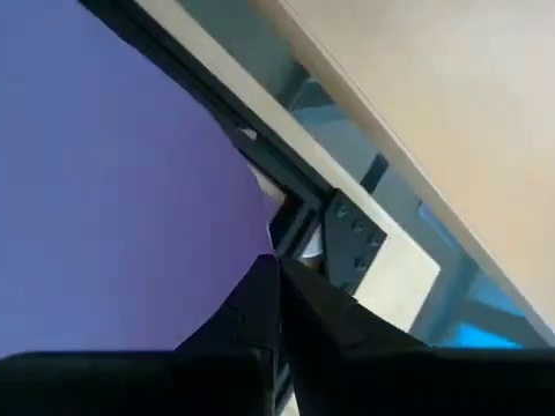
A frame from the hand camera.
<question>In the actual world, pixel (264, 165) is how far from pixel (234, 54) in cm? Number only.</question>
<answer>7.0</answer>
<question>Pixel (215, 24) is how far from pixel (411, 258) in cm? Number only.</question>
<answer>25.7</answer>
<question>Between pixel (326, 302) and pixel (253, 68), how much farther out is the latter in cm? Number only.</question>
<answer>16.1</answer>
